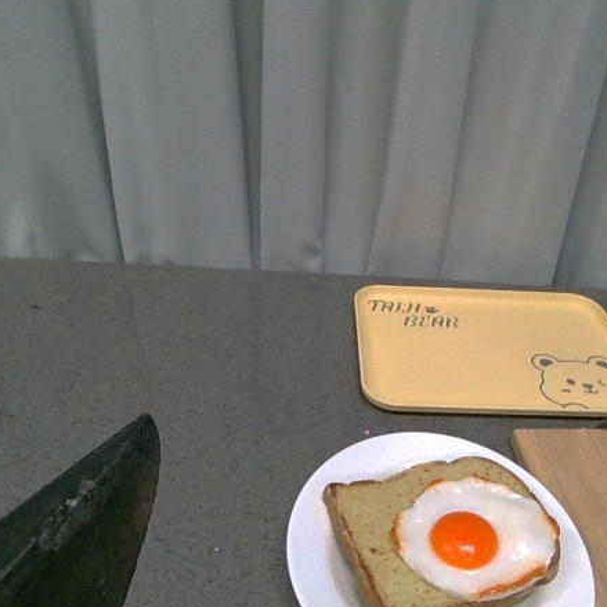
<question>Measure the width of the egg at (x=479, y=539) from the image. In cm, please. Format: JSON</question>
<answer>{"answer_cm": 8.8}</answer>
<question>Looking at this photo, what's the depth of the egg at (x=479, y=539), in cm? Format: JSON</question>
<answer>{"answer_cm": 32.8}</answer>
